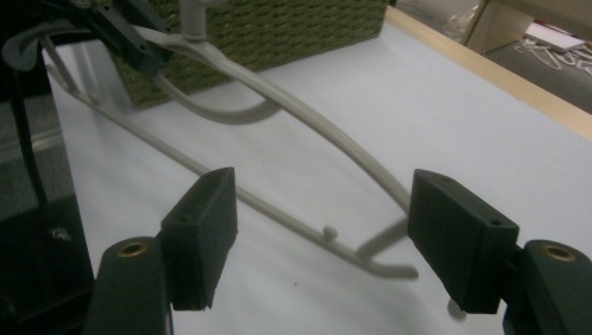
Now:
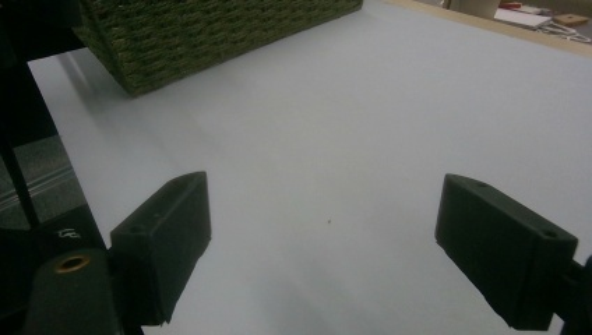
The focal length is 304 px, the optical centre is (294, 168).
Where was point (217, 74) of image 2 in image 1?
[222, 96]
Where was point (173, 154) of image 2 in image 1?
[168, 183]
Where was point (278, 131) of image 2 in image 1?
[269, 174]
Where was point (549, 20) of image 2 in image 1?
[582, 44]
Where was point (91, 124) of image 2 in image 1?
[95, 135]
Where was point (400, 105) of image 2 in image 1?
[389, 163]
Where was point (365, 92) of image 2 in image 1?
[359, 142]
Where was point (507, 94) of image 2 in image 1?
[494, 167]
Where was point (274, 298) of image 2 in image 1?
out of view
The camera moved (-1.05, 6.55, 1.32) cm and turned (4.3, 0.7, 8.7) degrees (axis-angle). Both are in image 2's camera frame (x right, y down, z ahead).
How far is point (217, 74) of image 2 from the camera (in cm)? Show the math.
In image 1: (222, 96)
Lens distortion: small
Corrected for the turn = (222, 96) rotated by (-4.3, -0.7, -8.7) degrees = (211, 131)
Shift in y = 131 - 74 = 57 px
Pixels from centre = 131 - 168 = -37 px
Depth = (focal length * move down - pixels from centre * move ahead) / shift = (304 * 6.55 - (-37) * 1.32) / 57 = (1991.2 - (-48.84)) / 57 = 2040.04 / 57 = 35.8 cm
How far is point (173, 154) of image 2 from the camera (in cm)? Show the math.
In image 1: (168, 183)
Lens distortion: small
Corrected for the turn = (168, 183) rotated by (-4.3, -0.7, -8.7) degrees = (168, 226)
Shift in y = 226 - 154 = 72 px
Pixels from centre = 226 - 168 = 58 px
Depth = (focal length * move down - pixels from centre * move ahead) / shift = (304 * 6.55 - 58 * 1.32) / 72 = (1991.2 - 76.56) / 72 = 1914.64 / 72 = 26.6 cm
